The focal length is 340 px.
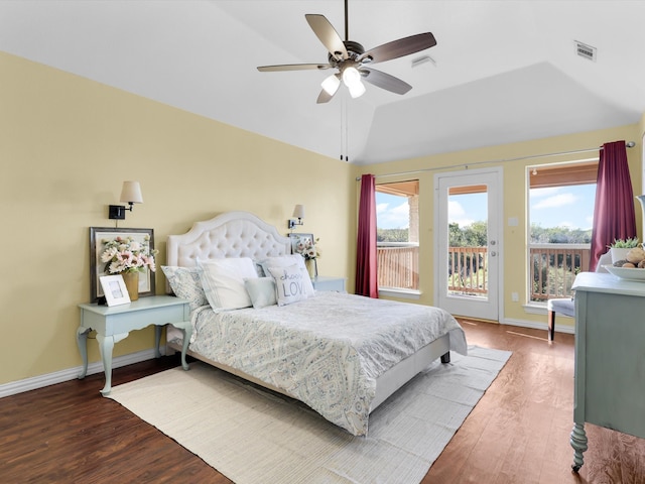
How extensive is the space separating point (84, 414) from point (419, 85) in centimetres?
470

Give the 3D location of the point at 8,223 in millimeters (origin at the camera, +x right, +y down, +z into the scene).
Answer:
(-2367, -141, 2545)

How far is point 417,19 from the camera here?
3000mm

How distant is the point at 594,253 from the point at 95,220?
5280 mm

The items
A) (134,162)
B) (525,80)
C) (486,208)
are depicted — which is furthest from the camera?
(486,208)

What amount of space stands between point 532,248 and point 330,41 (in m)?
4.11

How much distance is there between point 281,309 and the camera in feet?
10.0

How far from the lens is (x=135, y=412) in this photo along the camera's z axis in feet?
7.50

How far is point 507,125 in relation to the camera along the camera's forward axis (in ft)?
14.8

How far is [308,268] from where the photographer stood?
513cm

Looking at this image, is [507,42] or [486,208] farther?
[486,208]

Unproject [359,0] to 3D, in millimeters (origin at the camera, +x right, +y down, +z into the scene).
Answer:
(302, -1984, 2773)

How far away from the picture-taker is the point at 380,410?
2.33 m

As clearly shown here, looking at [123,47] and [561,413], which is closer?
[561,413]

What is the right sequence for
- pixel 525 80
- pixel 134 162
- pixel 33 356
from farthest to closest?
pixel 525 80
pixel 134 162
pixel 33 356

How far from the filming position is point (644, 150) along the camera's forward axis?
11.5 ft

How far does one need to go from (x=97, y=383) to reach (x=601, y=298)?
3503mm

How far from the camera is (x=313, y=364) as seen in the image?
2.15 meters

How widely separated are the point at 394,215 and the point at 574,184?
255cm

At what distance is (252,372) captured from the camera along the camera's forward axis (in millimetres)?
2494

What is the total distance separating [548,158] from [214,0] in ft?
14.0

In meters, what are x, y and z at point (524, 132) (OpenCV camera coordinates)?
(2.68, -1.45, 4.48)

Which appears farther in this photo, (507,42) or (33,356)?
(507,42)
